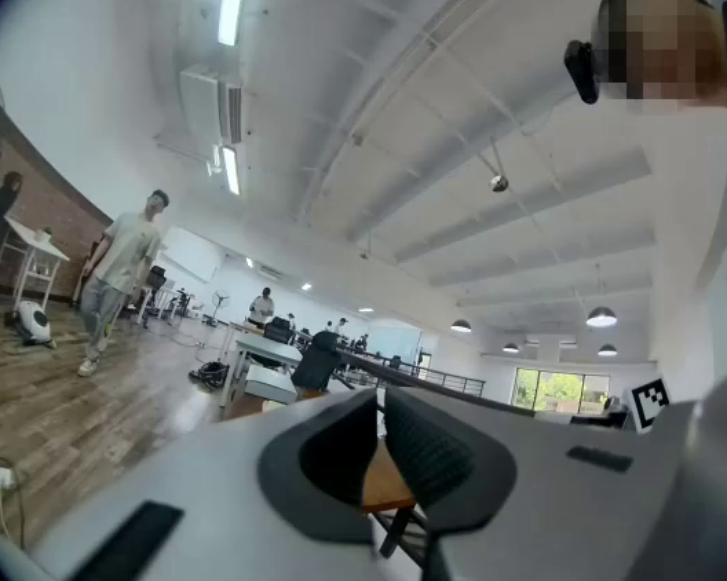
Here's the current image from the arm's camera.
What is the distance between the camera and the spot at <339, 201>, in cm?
381.2 centimeters, roughly.
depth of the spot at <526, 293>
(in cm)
Looks like 446.5 centimeters.
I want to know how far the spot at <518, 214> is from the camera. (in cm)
266.8 centimeters, roughly.
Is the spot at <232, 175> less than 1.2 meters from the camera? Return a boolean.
False
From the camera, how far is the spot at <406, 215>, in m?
Roughly 3.798 meters from the viewpoint.
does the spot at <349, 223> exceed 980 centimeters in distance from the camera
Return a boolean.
False
